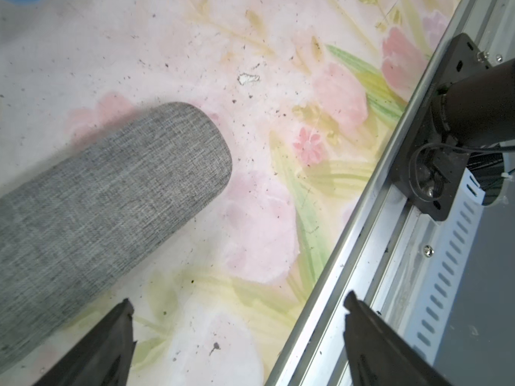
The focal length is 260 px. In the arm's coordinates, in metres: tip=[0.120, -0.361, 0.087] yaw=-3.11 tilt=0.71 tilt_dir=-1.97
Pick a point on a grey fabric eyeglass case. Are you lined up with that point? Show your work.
Grey fabric eyeglass case: at (58, 234)
Where the gripper would land if lowered straight down: (200, 275)
Offset right in the image ≈ -0.072 m
Offset up in the image ≈ 0.028 m
Image right, in the arm's axes = (cos(yaw), sin(yaw)) = (cos(-3.11), sin(-3.11)) = (-1.000, -0.032)
Image up, in the arm's axes = (-sin(yaw), cos(yaw)) = (0.032, -1.000)
Move = offset right × image right + offset up × image up = -0.072 × (-1.000, -0.032) + 0.028 × (0.032, -1.000) = (0.073, -0.026) m
Goal = tip + move = (0.120, -0.361) + (0.073, -0.026) = (0.193, -0.387) m
Length of the move = √(0.073² + (-0.026)²) = 0.077 m
Lined up (within 0.02 m)? 0.077 ≥ 0.02, so no
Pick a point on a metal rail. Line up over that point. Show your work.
Metal rail: at (373, 227)
Where the gripper would land if lowered straight down: (200, 275)
Offset right in the image ≈ 0.153 m
Offset up in the image ≈ 0.027 m
Image right, in the arm's axes = (cos(yaw), sin(yaw)) = (cos(-3.11), sin(-3.11)) = (-1.000, -0.032)
Image up, in the arm's axes = (-sin(yaw), cos(yaw)) = (0.032, -1.000)
Move = offset right × image right + offset up × image up = 0.153 × (-1.000, -0.032) + 0.027 × (0.032, -1.000) = (-0.152, -0.032) m
Goal = tip + move = (0.120, -0.361) + (-0.152, -0.032) = (-0.032, -0.393) m
Length of the move = √((-0.152)² + (-0.032)²) = 0.155 m
Lined up before the move (within 0.02 m)? 0.155 ≥ 0.02, so no
